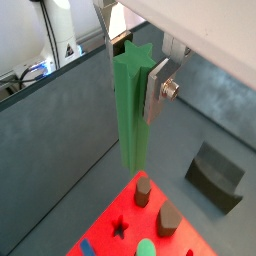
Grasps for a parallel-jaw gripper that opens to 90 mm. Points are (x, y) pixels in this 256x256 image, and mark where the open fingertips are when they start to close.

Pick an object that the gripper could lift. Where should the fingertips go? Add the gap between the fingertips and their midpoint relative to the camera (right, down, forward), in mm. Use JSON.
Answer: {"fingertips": [[130, 189], [154, 198]], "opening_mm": 53, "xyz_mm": [39, 109, 350]}

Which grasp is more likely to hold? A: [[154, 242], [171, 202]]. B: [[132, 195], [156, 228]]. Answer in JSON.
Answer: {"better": "A", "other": "finger_hits_object"}

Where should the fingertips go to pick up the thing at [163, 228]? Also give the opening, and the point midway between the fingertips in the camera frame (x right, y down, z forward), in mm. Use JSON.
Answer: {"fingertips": [[153, 210], [179, 238]], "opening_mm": 63, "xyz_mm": [84, 146, 319]}

